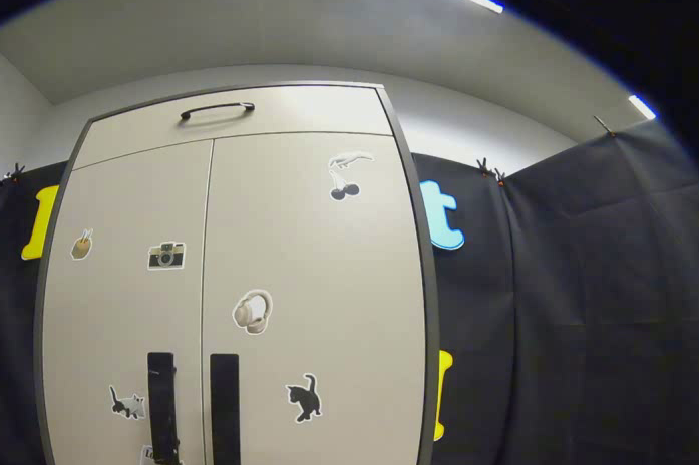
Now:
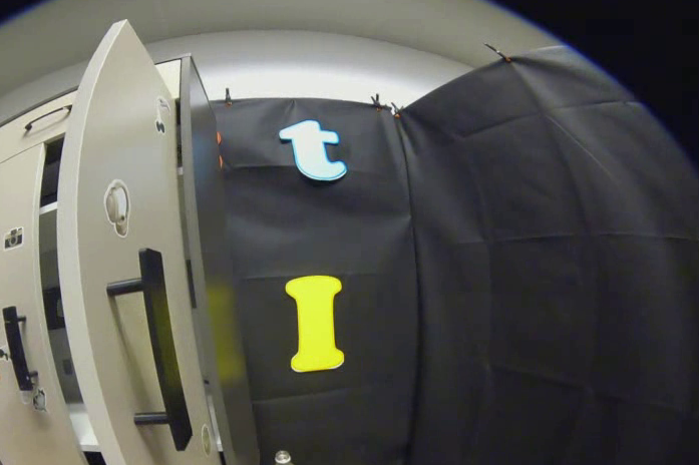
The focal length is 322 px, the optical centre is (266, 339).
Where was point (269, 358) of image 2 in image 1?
hidden
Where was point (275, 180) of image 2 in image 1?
hidden
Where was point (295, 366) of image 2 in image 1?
hidden
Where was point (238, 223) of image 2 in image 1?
hidden
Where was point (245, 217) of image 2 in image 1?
hidden
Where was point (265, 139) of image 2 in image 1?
hidden
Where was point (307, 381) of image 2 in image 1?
hidden
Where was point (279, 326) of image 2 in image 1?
hidden
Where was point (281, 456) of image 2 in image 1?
out of view
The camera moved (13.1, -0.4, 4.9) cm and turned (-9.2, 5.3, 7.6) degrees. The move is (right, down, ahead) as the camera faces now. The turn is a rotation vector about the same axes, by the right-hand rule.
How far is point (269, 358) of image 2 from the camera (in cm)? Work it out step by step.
Same point in image 1: hidden, so can't triangulate
Depth by eye ~ 58.8 cm
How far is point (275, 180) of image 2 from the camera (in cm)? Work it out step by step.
Same point in image 1: hidden, so can't triangulate
Depth by eye ~ 55.7 cm
